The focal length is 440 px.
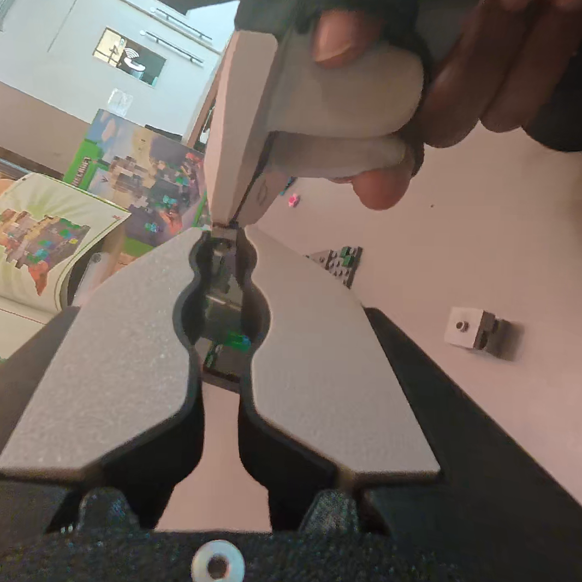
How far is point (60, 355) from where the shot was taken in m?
0.08

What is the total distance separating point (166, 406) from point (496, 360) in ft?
0.52

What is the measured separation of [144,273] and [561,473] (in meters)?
0.15

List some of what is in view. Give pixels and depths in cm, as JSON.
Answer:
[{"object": "colourful box", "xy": [139, 174], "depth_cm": 67.0}, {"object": "grey table", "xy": [553, 254], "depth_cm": 19.0}, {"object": "open instruction booklet", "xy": [26, 254], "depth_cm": 49.6}]

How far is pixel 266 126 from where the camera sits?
0.13 m

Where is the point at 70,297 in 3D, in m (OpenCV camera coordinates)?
(-0.281, 0.008, 0.520)

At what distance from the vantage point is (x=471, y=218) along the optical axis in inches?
9.28

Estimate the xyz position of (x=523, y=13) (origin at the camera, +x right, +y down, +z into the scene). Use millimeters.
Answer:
(69, -84, 140)

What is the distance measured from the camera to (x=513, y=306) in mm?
196

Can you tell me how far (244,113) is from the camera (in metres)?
0.12

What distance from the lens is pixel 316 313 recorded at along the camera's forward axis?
0.10m

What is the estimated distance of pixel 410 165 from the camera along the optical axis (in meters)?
0.16

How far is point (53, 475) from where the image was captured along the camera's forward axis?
59 millimetres

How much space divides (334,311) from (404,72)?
7.8cm

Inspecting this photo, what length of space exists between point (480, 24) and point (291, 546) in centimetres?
15.6
